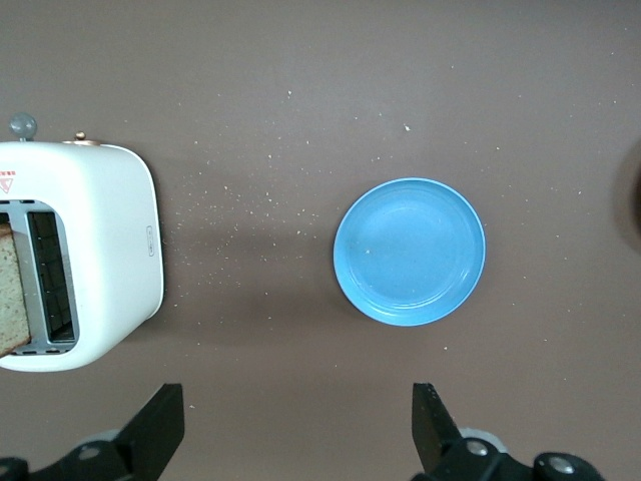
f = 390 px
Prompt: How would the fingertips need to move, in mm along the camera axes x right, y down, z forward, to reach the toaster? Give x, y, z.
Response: (-211, -97, 183)

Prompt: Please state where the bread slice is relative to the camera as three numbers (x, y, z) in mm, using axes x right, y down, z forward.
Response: (-284, 72, 352)

